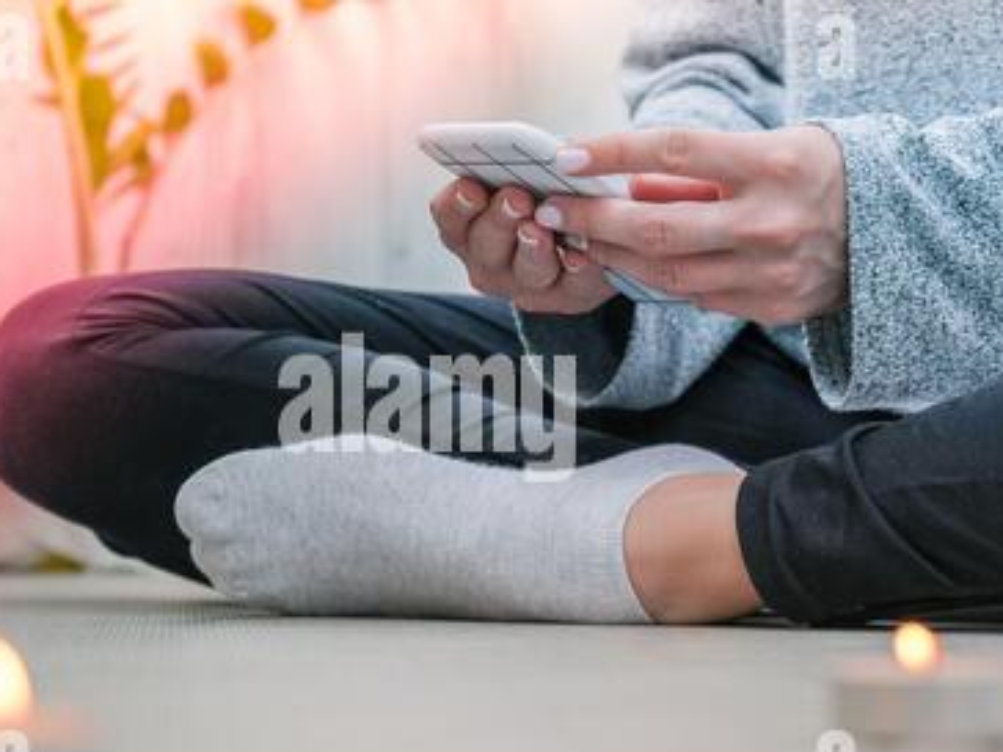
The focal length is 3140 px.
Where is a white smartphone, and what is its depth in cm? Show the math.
Location: (524, 172)
Opposite edges: (433, 125), (687, 304)
Apparent size = √((687 − 433)² + (304 − 125)²) = 311 px
Actual size ≈ 12.7 cm
Depth = focal length × actual size / apparent size = 3140 × 12.7 / 311 = 128.2 cm
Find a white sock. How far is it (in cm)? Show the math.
Location: (425, 533)
Opposite edges: (183, 527), (734, 472)
Apparent size = √((734 − 183)² + (527 − 472)²) = 554 px
Actual size ≈ 24.9 cm
Depth = focal length × actual size / apparent size = 3140 × 24.9 / 554 = 141.1 cm
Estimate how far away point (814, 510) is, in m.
1.307
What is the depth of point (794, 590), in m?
1.331
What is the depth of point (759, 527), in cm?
131.6
